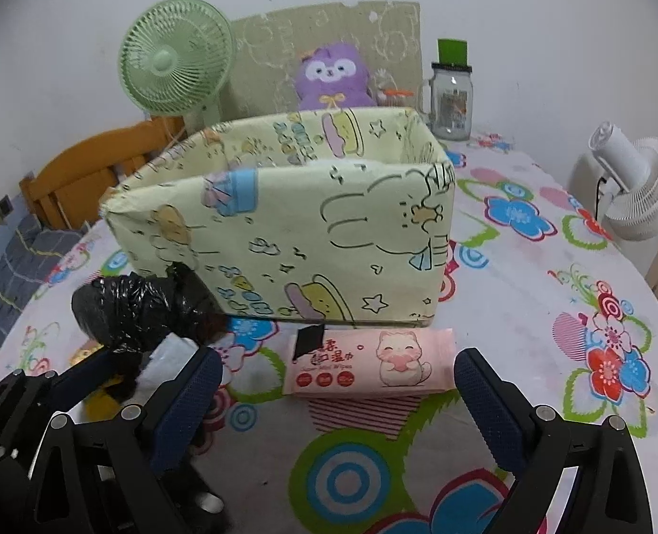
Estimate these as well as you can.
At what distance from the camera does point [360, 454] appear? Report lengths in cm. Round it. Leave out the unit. 11
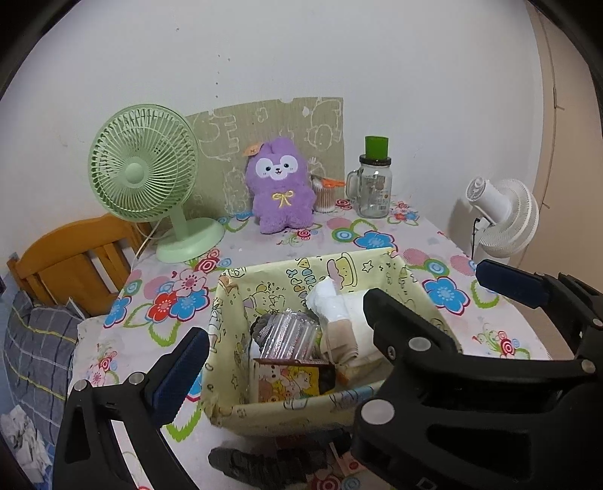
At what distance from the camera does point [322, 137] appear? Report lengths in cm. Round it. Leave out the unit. 52
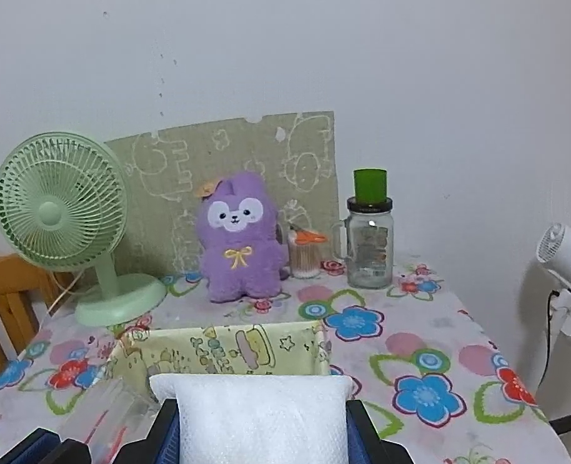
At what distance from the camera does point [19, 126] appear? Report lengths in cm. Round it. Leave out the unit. 63
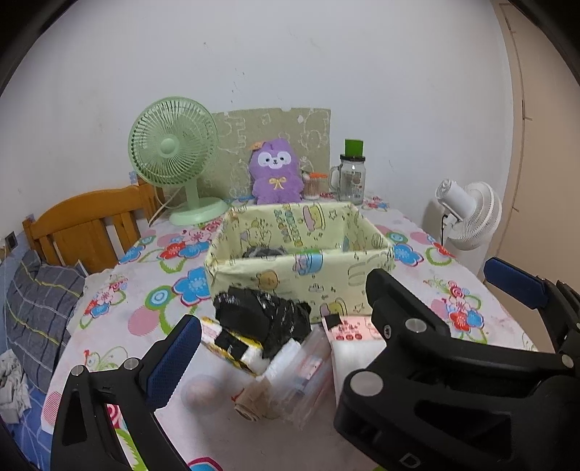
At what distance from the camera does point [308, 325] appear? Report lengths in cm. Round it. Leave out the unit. 22
